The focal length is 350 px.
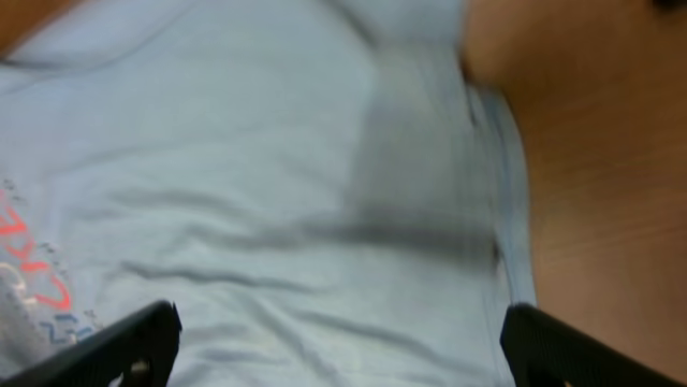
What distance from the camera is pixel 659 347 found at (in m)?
0.192

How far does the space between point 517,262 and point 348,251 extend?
103 millimetres

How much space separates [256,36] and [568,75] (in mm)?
161

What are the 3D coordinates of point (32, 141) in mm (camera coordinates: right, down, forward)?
(-261, -43, 293)

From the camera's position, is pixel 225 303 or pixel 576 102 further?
pixel 225 303

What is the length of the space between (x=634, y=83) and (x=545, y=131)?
0.038 metres

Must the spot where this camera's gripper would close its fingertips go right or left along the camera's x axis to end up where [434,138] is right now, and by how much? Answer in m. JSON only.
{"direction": "right", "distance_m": 0.051}

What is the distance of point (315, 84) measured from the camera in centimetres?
19.7

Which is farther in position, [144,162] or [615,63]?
[144,162]

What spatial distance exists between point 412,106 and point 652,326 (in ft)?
0.583

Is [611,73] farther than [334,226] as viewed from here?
No

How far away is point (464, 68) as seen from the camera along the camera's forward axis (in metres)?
0.170

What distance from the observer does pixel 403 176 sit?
201 mm

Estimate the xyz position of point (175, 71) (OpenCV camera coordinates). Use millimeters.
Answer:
(-106, -77, 222)

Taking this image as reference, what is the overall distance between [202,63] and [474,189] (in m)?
0.179

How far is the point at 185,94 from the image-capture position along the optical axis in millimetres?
227

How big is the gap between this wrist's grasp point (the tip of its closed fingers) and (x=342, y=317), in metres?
0.172

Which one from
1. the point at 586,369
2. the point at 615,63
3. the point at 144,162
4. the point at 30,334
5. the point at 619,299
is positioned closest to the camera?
the point at 586,369

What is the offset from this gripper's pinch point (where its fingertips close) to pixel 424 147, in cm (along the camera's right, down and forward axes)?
(4.6, -5.9, 9.6)

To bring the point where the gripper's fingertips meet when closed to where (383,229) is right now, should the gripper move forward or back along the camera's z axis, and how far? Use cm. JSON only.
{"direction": "forward", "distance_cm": 12.4}

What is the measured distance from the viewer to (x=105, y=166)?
277 mm

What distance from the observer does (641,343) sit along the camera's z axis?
19.5 cm

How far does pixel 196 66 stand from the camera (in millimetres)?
216

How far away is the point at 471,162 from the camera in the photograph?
186 mm

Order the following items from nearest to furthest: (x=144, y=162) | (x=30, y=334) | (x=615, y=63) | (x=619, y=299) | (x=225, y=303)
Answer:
1. (x=615, y=63)
2. (x=619, y=299)
3. (x=144, y=162)
4. (x=225, y=303)
5. (x=30, y=334)

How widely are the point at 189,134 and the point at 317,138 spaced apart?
95mm

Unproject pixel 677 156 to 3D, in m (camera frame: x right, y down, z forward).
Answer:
(0.153, -0.016, 0.156)
